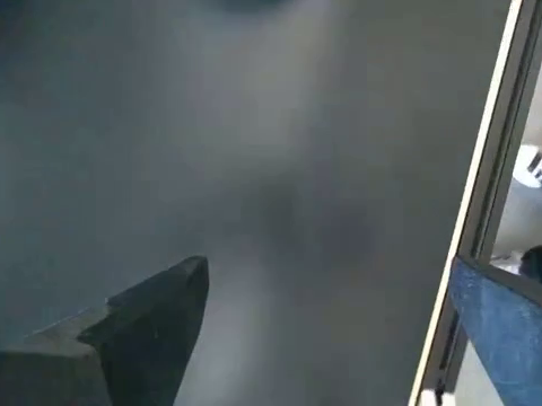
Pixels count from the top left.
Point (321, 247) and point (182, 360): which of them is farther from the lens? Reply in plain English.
Of point (321, 247) and point (182, 360), the one farther from the camera is point (321, 247).
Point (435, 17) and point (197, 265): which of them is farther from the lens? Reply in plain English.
Of point (435, 17) and point (197, 265), the one farther from the camera is point (435, 17).
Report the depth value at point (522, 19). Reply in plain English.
In camera coordinates, point (522, 19) has a depth of 7.4 inches.
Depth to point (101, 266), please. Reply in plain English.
The estimated depth of point (101, 266) from the camera is 7.4 inches.
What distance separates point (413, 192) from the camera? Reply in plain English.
The range from the camera to point (413, 192) is 7.7 inches.
